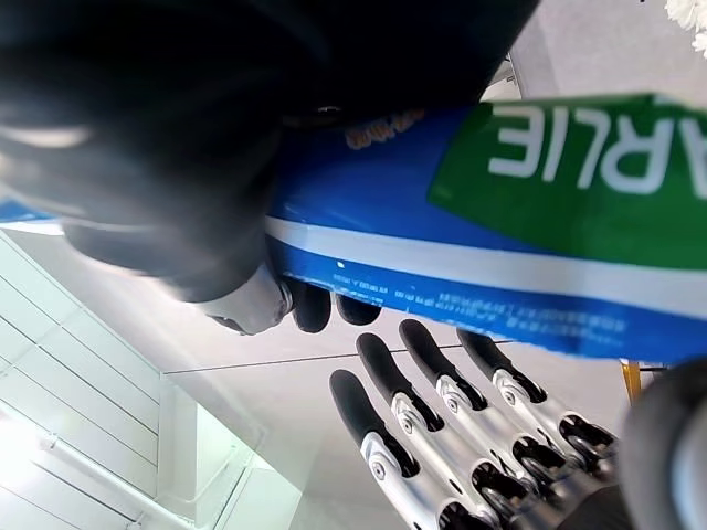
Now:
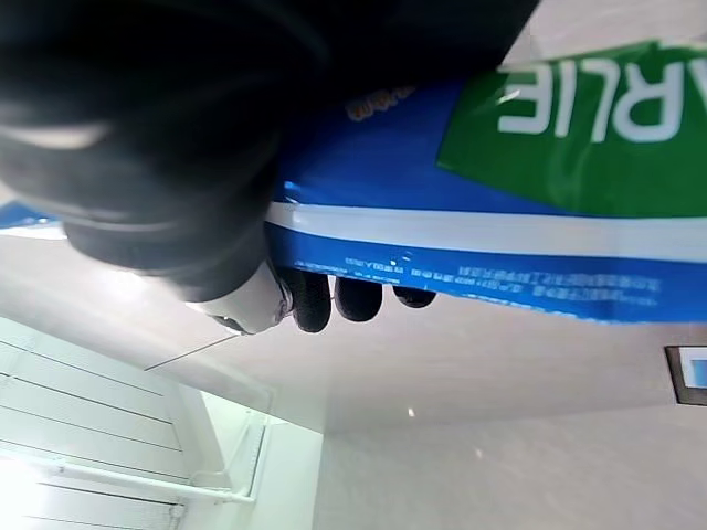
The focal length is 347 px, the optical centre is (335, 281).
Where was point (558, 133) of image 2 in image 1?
moved
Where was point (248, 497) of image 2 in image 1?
out of view
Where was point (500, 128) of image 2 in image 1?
moved
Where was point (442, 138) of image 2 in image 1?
moved
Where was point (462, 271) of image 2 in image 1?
moved
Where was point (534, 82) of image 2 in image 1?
moved
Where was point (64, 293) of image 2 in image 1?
[132, 282]
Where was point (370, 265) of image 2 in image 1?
moved
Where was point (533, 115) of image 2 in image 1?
moved
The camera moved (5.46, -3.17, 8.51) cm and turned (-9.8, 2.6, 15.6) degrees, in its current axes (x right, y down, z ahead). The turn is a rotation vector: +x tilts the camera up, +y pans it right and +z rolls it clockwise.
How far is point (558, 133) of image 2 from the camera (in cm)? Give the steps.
Same point in image 1: it moved, so can't triangulate
Depth by eye ≈ 6.7 cm
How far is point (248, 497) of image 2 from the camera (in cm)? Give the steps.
Same point in image 1: out of view, so can't triangulate
Depth by eye ≈ 170.5 cm
